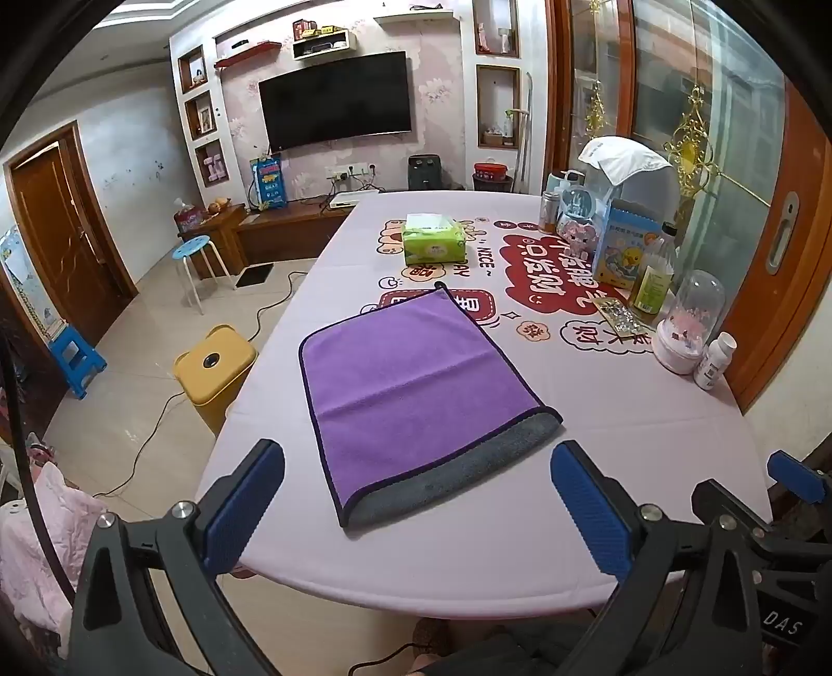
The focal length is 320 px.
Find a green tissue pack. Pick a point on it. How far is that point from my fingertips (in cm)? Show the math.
Where the fingertips would meet: at (413, 436), depth ≈ 13.1 cm
Green tissue pack: at (434, 242), depth ≈ 64.5 cm
Forward = object depth - fingertip depth = 64.5 - 13.1 = 51.4 cm
Right of the fingertips ≈ 4.4 cm
Down from the fingertips ≈ -26.6 cm
Total distance = sqrt(forward^2 + right^2 + down^2) = sqrt(51.4^2 + 4.4^2 + (-26.6)^2) = 58.0 cm
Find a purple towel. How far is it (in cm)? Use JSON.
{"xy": [411, 385], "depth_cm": 44.8}
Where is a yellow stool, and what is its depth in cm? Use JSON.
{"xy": [213, 369], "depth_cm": 92.1}
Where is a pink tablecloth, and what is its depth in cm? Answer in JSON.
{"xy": [598, 442], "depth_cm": 36.2}
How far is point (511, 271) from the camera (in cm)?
65.2
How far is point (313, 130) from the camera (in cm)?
184.4
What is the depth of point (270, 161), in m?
2.01
